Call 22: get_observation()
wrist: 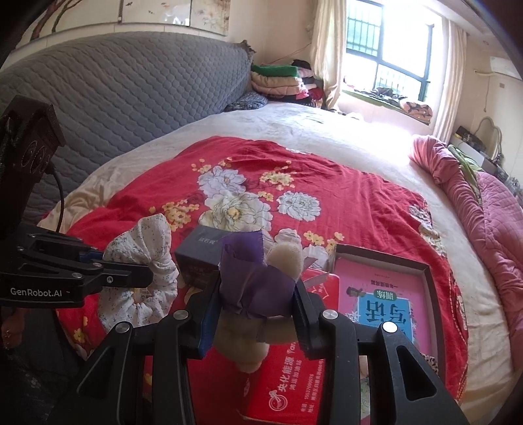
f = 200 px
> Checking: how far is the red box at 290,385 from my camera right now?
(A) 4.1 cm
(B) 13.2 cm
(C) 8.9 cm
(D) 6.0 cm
B
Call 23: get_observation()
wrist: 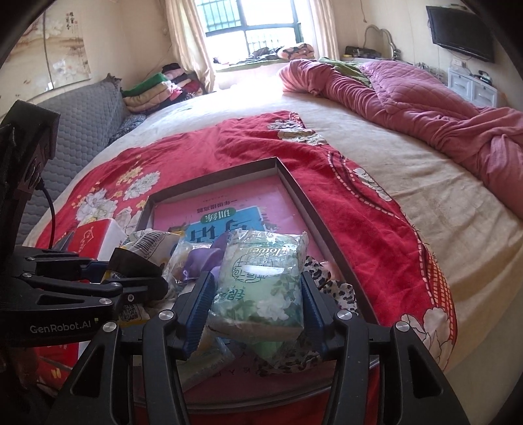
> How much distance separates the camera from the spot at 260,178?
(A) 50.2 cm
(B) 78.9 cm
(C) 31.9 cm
C
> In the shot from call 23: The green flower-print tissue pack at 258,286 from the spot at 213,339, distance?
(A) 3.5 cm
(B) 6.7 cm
B
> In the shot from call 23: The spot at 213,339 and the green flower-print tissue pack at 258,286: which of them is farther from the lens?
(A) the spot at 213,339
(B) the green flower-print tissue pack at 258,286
A
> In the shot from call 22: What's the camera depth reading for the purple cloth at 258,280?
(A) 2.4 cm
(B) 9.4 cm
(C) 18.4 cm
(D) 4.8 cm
B
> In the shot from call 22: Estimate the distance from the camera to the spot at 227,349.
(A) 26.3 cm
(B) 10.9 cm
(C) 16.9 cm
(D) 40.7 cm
B
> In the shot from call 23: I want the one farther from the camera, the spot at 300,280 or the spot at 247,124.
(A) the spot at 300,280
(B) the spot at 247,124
B
